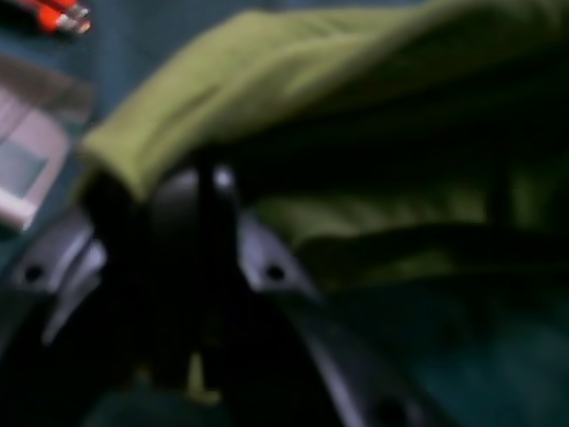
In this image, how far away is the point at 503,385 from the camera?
1.127ft

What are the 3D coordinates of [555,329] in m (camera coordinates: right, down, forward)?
(0.154, 0.068, 0.367)

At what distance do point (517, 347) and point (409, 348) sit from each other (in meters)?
0.064

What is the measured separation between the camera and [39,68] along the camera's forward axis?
354mm

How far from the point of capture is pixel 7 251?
30.0cm

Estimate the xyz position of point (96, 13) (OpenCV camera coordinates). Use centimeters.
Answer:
(-13.1, -14.0, 38.7)

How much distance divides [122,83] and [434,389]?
0.264 meters

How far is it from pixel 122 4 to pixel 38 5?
59mm

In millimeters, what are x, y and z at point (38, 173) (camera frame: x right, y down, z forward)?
(-148, -25, 324)

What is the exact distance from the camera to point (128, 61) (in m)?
0.376

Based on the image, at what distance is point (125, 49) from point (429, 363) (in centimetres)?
27.4

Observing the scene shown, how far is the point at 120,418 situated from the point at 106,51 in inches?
9.39

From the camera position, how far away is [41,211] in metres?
0.314

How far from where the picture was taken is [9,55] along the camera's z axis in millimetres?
356

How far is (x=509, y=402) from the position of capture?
1.116ft

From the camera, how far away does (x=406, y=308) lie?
1.142 feet

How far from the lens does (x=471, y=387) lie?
33.9 centimetres
